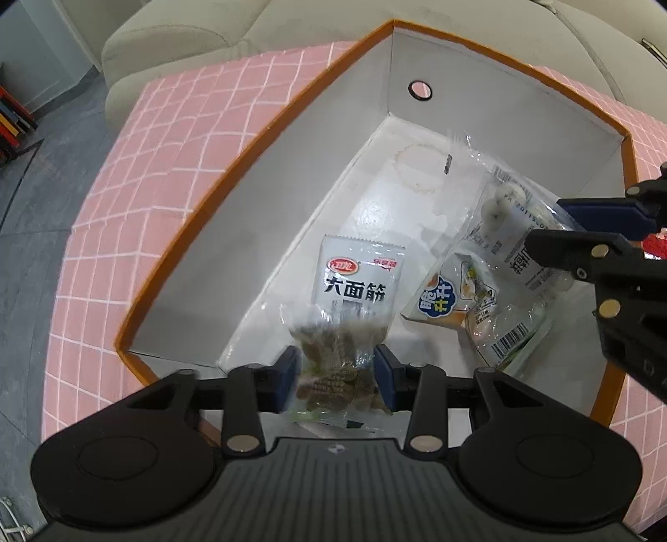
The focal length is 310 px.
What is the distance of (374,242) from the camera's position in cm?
23.7

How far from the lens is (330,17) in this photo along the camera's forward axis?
399 mm

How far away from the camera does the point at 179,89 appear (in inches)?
13.73

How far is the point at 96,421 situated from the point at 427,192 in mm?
265

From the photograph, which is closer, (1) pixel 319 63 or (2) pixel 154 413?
(2) pixel 154 413

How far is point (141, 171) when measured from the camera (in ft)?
0.950

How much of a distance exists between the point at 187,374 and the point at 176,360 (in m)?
0.081

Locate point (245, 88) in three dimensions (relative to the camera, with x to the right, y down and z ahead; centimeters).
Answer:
(-10.7, -22.3, 32.4)

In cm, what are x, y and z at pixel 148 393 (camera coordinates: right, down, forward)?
(-5.4, 3.5, 7.5)

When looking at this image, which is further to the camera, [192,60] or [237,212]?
[192,60]

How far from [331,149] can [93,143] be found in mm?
1337

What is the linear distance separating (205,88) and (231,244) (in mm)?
306

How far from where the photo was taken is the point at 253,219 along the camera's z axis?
17.4cm

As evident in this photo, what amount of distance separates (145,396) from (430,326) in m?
0.187

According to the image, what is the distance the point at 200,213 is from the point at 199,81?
1.133 ft

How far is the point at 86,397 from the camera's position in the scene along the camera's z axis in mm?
211

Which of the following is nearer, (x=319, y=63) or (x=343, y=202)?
(x=343, y=202)

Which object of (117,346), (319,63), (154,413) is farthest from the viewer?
(319,63)

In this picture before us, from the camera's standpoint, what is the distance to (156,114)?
33.4 centimetres

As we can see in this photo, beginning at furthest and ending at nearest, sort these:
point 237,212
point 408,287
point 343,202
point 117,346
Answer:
point 343,202
point 408,287
point 237,212
point 117,346

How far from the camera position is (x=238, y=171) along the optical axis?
0.142m

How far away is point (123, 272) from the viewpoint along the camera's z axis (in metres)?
0.243

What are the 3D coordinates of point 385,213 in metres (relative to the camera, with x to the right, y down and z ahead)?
(0.042, -0.047, 0.249)
